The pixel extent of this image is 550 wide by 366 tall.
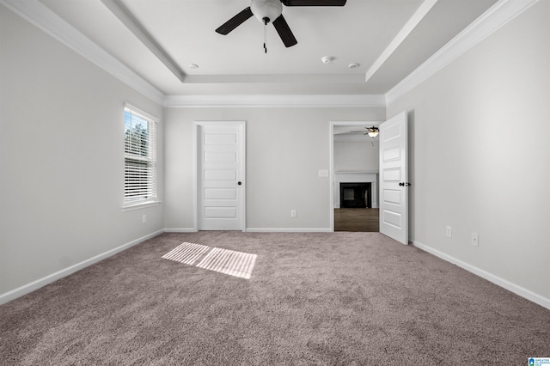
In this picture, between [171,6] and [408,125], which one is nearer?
[171,6]

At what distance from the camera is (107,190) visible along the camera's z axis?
10.2ft

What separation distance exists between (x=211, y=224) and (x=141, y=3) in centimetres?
342

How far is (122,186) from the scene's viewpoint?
11.2ft

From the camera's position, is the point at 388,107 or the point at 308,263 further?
the point at 388,107

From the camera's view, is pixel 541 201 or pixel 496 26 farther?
pixel 496 26

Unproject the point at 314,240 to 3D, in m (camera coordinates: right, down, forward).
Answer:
(0.62, 0.92, 3.96)

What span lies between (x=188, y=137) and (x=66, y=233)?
8.29ft

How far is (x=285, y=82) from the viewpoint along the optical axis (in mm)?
3998

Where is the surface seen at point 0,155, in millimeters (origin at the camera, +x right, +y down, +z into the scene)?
(-2101, -214, 1903)

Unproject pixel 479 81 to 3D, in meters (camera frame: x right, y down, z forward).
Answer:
(2.05, -1.02, 2.49)

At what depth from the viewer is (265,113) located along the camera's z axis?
4.58 metres

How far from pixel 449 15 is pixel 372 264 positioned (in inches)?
102

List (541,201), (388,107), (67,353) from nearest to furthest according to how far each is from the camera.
(67,353), (541,201), (388,107)

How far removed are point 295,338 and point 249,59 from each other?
3.36 m

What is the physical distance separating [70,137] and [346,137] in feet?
25.4

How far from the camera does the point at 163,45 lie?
3115 mm

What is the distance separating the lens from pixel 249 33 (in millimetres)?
2850

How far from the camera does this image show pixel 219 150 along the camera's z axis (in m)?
4.68

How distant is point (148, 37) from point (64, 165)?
1711 millimetres

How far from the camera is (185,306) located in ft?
6.14

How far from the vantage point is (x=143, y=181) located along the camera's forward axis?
4062 mm

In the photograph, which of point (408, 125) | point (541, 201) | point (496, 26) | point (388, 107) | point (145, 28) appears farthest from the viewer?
point (388, 107)
